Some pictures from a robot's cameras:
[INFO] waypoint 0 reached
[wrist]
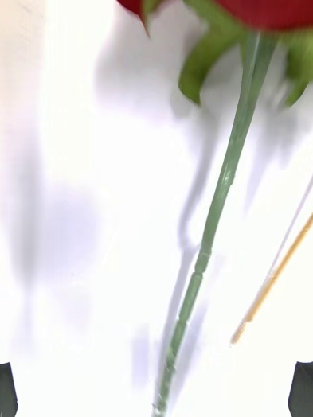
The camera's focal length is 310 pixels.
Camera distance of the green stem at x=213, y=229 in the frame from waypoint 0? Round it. The green stem at x=213, y=229 in the frame from waypoint 0 sits about 0.15 metres away.
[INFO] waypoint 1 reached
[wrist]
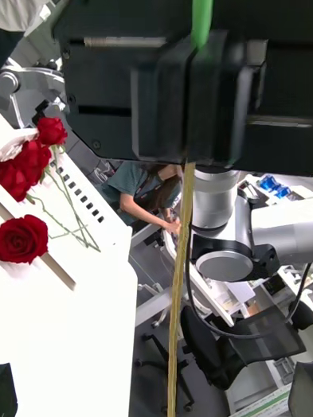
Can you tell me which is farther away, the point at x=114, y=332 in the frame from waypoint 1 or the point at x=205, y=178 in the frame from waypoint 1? It would be the point at x=114, y=332 in the frame from waypoint 1.
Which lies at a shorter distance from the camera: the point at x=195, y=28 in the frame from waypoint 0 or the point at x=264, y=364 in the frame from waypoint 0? The nearer one is the point at x=195, y=28 in the frame from waypoint 0.
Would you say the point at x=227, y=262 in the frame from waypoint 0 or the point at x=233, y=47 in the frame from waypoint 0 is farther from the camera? The point at x=227, y=262 in the frame from waypoint 0.
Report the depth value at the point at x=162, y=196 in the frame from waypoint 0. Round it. Approximately 0.14 metres.
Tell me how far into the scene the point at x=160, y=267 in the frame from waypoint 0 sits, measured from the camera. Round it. It's 0.15 metres away.
